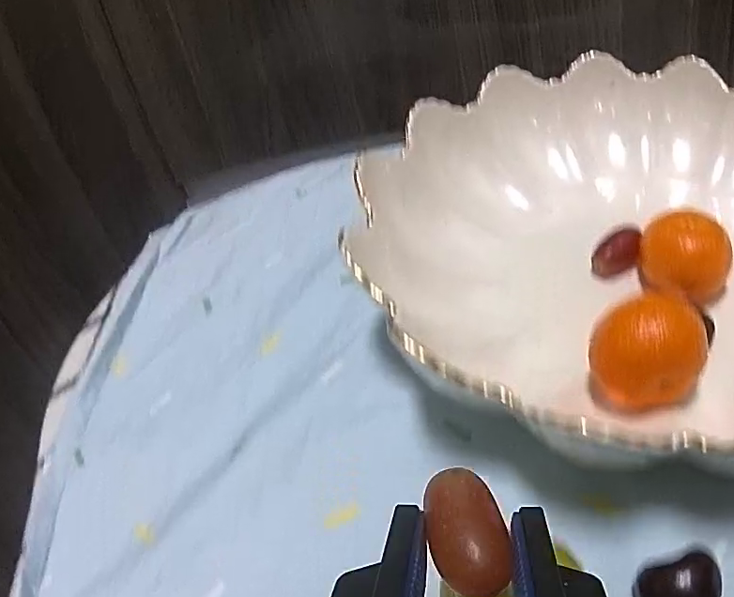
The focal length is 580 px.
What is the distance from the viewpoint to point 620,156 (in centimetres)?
32.4

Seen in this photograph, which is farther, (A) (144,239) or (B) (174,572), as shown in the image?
(A) (144,239)

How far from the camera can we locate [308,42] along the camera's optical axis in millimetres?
506

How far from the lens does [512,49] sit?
49.7cm

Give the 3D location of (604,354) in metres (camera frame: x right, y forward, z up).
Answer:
(0.086, 0.198, -0.019)

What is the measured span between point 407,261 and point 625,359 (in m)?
0.109

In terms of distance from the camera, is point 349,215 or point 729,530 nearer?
point 729,530

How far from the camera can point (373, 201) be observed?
0.877 feet

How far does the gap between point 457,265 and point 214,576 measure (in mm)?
184

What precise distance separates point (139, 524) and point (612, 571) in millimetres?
201

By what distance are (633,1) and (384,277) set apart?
0.418 metres

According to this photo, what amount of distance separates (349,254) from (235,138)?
0.401 m

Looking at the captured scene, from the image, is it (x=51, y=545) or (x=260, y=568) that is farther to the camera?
(x=51, y=545)

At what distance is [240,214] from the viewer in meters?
0.410

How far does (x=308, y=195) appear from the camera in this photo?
405mm

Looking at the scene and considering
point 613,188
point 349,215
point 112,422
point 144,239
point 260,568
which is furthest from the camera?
point 144,239

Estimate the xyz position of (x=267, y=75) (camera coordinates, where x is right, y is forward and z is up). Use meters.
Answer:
(-0.101, 0.527, 0.216)

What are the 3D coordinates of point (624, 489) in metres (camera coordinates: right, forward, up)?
(0.097, 0.194, -0.071)

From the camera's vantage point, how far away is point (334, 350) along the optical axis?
0.285 m

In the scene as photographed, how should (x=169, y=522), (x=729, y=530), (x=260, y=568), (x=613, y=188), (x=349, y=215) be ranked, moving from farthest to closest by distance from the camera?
1. (x=349, y=215)
2. (x=613, y=188)
3. (x=169, y=522)
4. (x=260, y=568)
5. (x=729, y=530)

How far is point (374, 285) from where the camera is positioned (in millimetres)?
222

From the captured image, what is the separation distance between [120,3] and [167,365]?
0.384 meters

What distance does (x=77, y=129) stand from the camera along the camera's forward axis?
558mm
